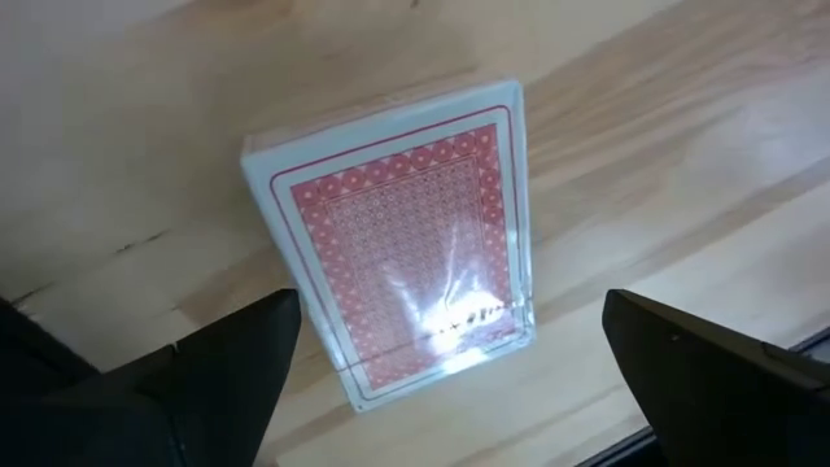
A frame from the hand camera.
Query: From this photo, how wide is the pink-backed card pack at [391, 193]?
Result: I'd put it at 7.4 cm.
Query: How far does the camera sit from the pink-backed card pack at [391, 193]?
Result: The pink-backed card pack at [391, 193] sits about 11.6 cm away.
